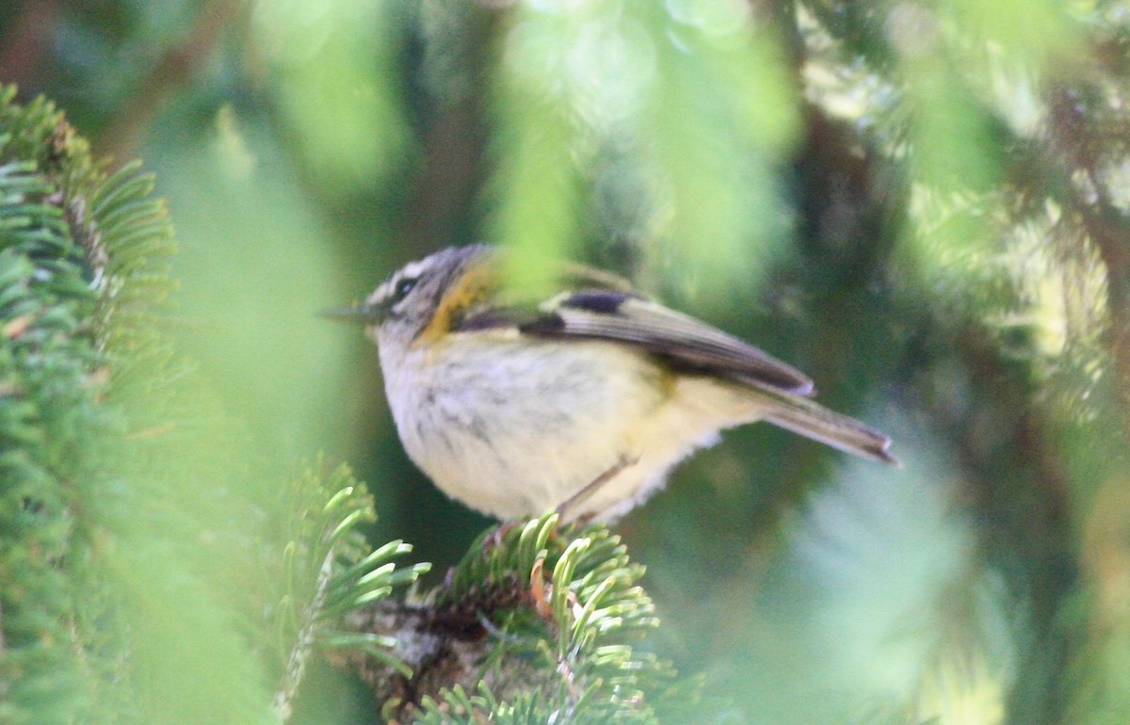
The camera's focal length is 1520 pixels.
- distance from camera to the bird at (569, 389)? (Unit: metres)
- 0.231 m
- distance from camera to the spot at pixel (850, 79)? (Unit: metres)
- 0.223 m
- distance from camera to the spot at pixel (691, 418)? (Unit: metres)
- 0.238 m
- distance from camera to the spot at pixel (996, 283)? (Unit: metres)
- 0.210 m
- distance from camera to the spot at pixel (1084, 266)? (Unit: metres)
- 0.194 m
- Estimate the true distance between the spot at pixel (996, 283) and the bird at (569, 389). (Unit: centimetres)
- 6.4 cm
